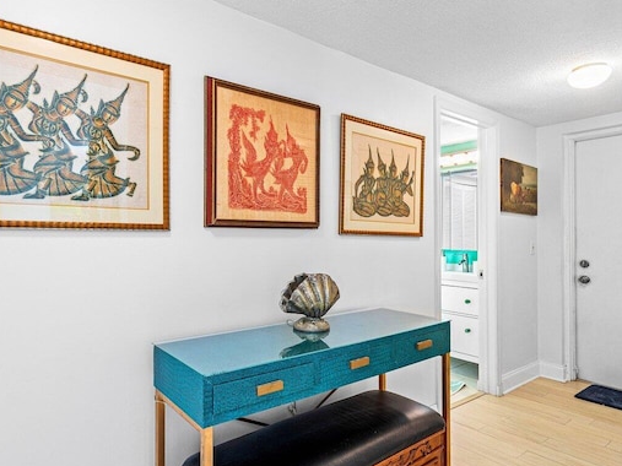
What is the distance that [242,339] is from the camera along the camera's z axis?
1.75 m

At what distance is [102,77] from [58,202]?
1.60 feet

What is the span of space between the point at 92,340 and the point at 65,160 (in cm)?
65

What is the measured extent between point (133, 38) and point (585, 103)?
3325mm

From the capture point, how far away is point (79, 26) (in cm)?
150

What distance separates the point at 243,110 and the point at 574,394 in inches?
138

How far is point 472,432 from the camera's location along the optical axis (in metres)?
2.90

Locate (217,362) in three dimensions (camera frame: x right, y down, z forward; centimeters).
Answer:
(-32, 44, 143)

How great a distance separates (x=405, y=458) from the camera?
1845 millimetres

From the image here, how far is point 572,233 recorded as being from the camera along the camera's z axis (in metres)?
4.01

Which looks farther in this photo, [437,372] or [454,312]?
[454,312]

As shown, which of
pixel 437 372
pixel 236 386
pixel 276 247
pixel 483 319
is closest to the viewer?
pixel 236 386

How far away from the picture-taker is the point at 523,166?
3.90m

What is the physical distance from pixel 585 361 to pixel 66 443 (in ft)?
13.7

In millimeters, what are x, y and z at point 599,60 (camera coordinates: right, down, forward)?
(1647, -988, 2623)

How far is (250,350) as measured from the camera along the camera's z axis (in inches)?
62.7

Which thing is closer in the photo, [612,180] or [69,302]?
[69,302]

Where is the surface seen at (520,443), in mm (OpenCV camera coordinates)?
(1302, 1316, 2755)

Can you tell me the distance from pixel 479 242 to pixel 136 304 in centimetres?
292

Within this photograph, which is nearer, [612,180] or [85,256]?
[85,256]

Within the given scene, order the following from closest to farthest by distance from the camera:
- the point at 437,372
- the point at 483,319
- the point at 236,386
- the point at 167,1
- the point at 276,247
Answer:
the point at 236,386
the point at 167,1
the point at 276,247
the point at 437,372
the point at 483,319

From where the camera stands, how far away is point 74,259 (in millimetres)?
1474

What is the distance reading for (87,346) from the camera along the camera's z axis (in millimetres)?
1496
